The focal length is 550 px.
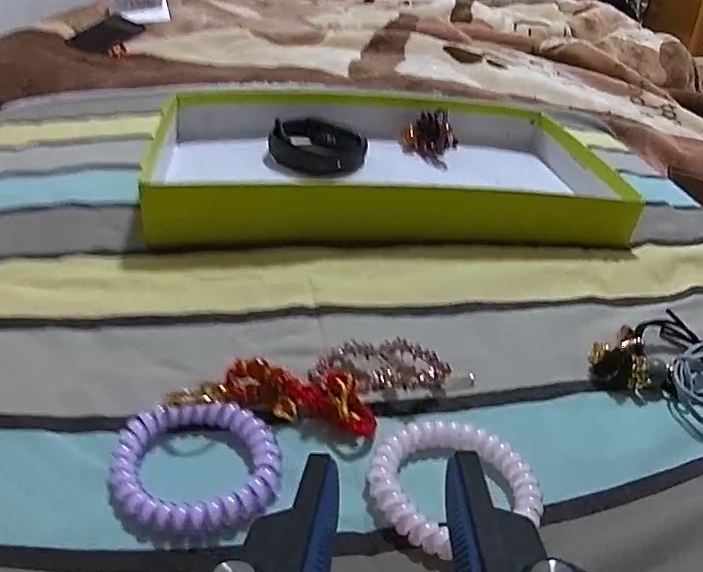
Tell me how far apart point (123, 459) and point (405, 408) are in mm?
98

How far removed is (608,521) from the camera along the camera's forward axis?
0.507 ft

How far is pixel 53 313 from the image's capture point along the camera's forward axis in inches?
8.31

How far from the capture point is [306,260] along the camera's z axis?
25.6 centimetres

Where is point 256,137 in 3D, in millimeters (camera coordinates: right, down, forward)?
(-67, -105, 375)

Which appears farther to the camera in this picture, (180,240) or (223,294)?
(180,240)

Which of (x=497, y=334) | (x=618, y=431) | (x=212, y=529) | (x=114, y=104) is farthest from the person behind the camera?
(x=114, y=104)

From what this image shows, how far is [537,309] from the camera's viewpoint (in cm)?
24.5

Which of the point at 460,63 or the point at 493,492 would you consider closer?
the point at 493,492

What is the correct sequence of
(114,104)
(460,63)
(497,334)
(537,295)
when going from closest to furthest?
1. (497,334)
2. (537,295)
3. (114,104)
4. (460,63)

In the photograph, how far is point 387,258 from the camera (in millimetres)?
264

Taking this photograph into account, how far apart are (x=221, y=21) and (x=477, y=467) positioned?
108.1cm

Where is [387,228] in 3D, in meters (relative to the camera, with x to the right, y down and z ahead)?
(0.018, -0.029, 0.272)

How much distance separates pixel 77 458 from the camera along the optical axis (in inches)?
6.18

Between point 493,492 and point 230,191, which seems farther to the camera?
point 230,191

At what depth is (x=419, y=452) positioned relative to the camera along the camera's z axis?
174mm

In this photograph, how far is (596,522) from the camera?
15.4 cm

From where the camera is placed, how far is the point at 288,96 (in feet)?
1.219

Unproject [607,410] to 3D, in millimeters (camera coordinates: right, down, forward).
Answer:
(102, 49, 198)

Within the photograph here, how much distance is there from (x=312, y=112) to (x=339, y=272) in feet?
0.575

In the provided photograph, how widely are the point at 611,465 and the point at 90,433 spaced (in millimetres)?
183

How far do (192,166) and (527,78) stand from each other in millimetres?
702

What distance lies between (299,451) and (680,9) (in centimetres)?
238.0
